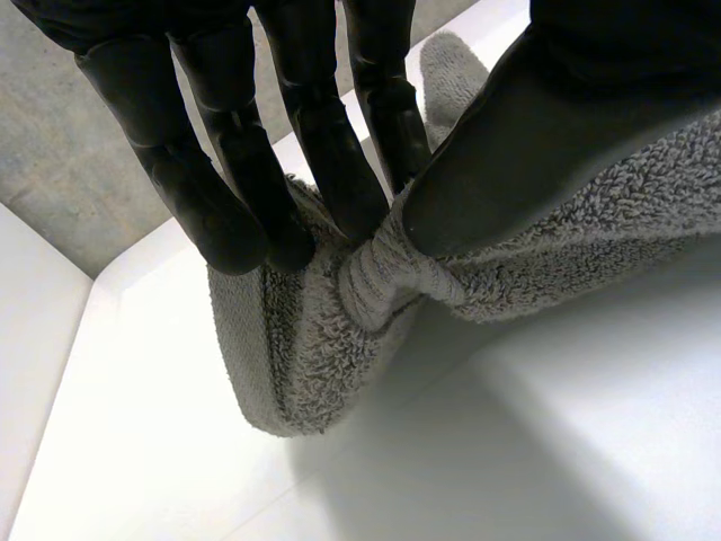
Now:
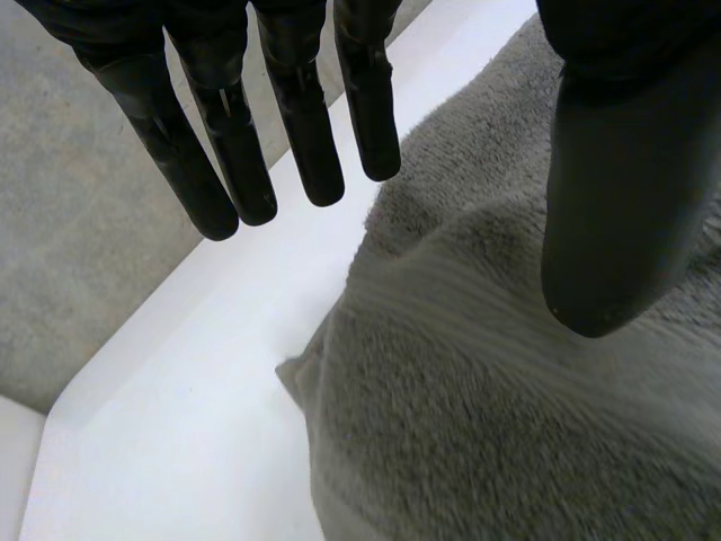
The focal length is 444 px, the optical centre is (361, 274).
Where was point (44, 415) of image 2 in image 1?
[92, 279]
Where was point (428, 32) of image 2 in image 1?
[480, 22]
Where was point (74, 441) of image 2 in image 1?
[117, 299]
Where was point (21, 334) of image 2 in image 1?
[86, 209]
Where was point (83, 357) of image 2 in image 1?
[130, 241]
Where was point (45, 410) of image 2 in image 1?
[93, 277]
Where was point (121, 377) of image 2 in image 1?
[159, 259]
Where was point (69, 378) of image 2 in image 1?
[115, 254]
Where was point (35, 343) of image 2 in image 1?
[95, 219]
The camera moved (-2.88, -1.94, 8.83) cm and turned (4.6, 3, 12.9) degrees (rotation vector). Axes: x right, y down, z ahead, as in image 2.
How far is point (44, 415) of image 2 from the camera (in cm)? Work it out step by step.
Match in image 1: (92, 279)
Lens distortion: small
Without the rotation = (92, 279) rotated by (-4.6, -3, -12.9) degrees = (69, 381)
Disparity in y = 381 - 415 = -34 px
Pixels from centre = 381 - 274 = 107 px
Depth = (focal length * move down - pixels from centre * move ahead) / disparity = (444 * (-1.94) - 107 * 8.83) / (-34) = (-861.36 - 944.81) / (-34) = -1806.17 / (-34) = 53.1 cm
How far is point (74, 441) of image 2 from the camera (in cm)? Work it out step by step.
Match in image 1: (117, 299)
Lens distortion: small
Without the rotation = (117, 299) rotated by (-4.6, -3, -12.9) degrees = (99, 395)
Disparity in y = 395 - 441 = -46 px
Pixels from centre = 395 - 274 = 121 px
Depth = (focal length * move down - pixels from centre * move ahead) / disparity = (444 * (-1.94) - 121 * 8.83) / (-46) = (-861.36 - 1068.43) / (-46) = -1929.79 / (-46) = 42.0 cm
